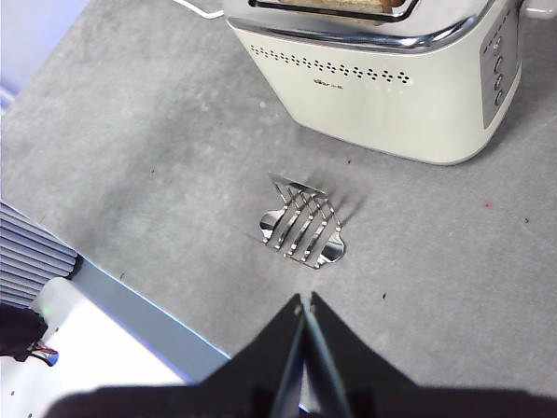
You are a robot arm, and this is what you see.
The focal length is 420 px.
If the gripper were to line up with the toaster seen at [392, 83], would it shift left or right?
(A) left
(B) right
B
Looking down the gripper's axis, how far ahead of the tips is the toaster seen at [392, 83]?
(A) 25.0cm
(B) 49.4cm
A
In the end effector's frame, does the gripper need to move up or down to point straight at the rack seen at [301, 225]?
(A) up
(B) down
B
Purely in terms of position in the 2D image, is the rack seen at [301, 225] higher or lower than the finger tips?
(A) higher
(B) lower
A
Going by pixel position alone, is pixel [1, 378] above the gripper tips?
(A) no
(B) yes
A
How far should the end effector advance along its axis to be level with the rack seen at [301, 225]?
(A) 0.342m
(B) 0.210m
A
